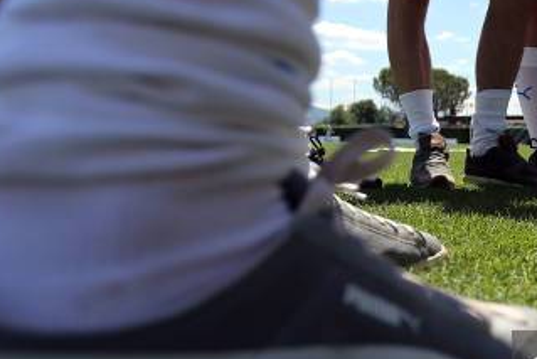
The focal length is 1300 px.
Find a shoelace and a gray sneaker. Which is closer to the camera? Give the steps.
Shoelace: at (347, 167), depth: about 105.8 cm
Gray sneaker: at (388, 236), depth: about 149.5 cm
Comparison: 105.8 < 149.5
Closer: shoelace
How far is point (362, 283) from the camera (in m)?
1.015
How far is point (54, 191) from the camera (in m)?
0.959
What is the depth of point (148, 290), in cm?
96.8
